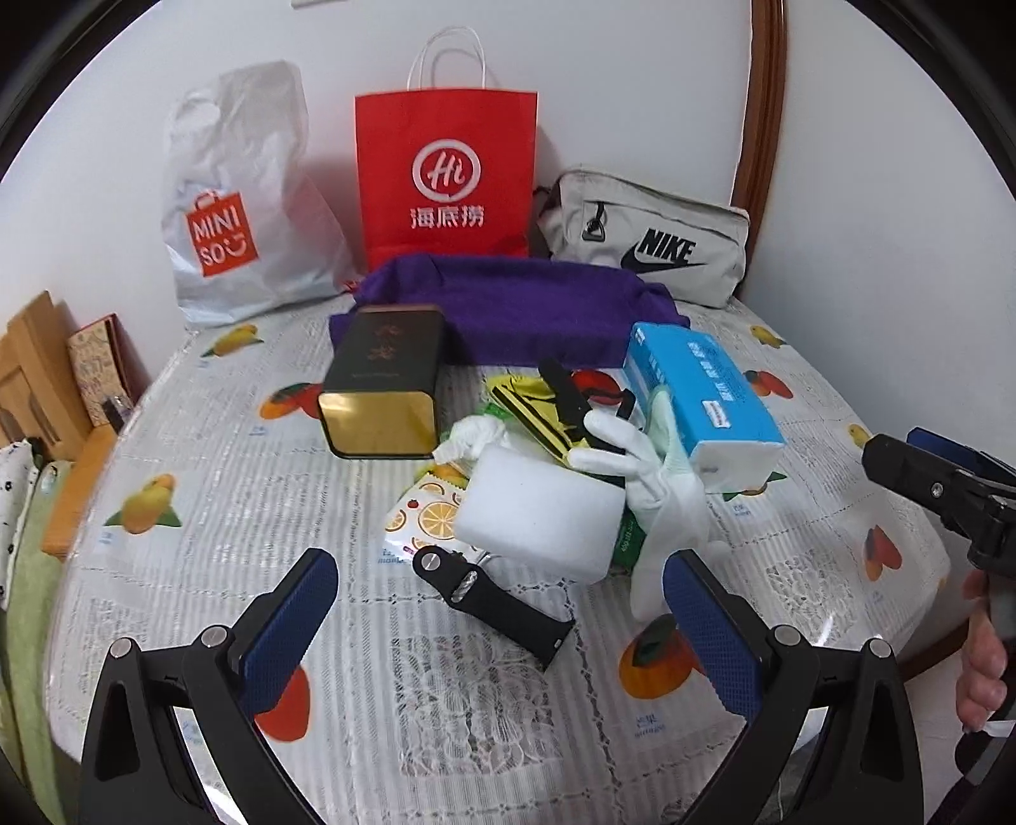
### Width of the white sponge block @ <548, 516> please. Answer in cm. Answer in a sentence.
To fit around the white sponge block @ <548, 516>, the fingers should spread 5.2cm.

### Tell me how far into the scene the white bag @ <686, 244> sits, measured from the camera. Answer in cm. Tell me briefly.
The white bag @ <686, 244> appears at a camera distance of 47.9cm.

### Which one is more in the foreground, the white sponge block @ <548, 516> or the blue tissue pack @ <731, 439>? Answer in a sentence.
Of the blue tissue pack @ <731, 439> and the white sponge block @ <548, 516>, the one nearer the lens is the white sponge block.

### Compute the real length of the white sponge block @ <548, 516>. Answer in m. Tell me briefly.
End to end, the white sponge block @ <548, 516> spans about 0.079m.

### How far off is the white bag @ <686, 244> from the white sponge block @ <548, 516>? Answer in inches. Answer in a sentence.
The white sponge block @ <548, 516> and the white bag @ <686, 244> are 19.9in apart.

